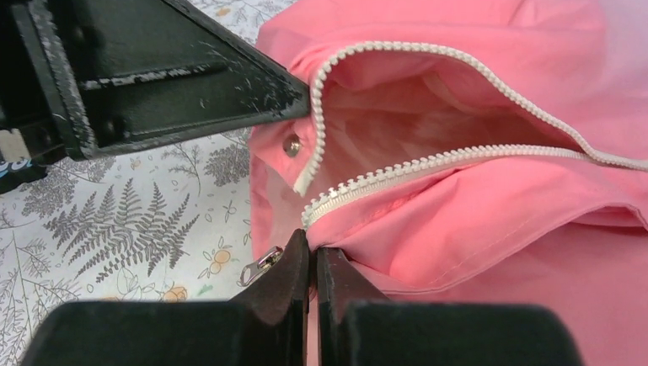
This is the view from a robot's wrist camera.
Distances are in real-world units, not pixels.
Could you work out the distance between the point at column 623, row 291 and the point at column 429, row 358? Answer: 22.4 centimetres.
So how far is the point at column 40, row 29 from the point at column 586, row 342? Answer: 26.2 centimetres.
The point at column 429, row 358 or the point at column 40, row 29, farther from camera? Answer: The point at column 40, row 29.
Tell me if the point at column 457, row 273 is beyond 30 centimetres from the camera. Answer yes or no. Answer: No.
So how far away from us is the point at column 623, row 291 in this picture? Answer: 19.2 centimetres.
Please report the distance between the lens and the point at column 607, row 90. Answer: 23.5 centimetres.
